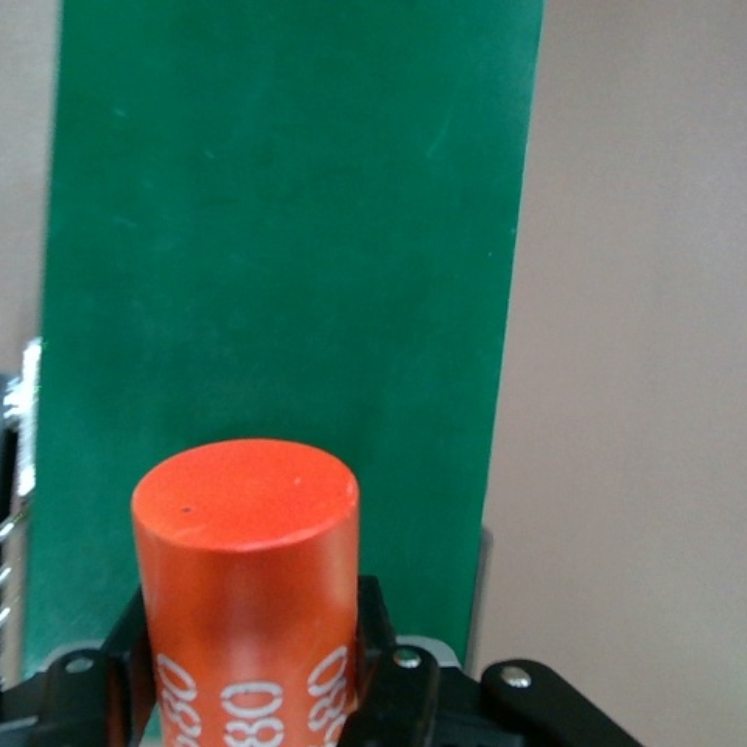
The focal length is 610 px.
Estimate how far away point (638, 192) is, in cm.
28.6
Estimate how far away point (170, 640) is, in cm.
11.5
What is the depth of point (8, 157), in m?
0.232
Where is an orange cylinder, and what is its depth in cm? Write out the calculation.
Position in the image: (248, 525)
Edges: (143, 592), (355, 592)
Span in the image = 355 − 143 = 212 px
Real span ≈ 4.2 cm
Distance from the camera = focal length × real span ÷ span in the image = 610 × 4.2 ÷ 212 = 12.1 cm
